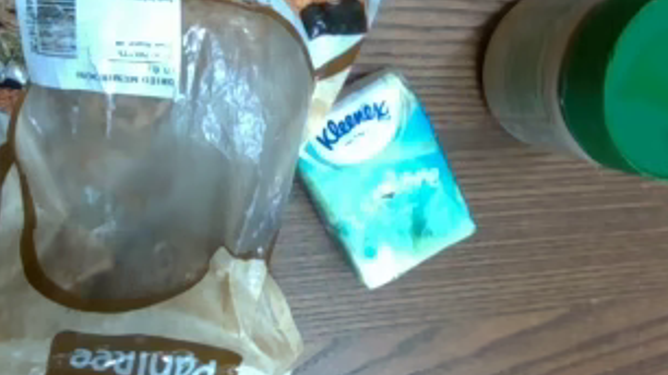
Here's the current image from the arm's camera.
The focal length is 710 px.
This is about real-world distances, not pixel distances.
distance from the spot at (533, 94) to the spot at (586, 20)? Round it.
3 centimetres

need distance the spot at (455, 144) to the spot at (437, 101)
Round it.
2 centimetres

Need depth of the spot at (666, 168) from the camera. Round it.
25 centimetres

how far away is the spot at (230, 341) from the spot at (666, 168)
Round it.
16 centimetres

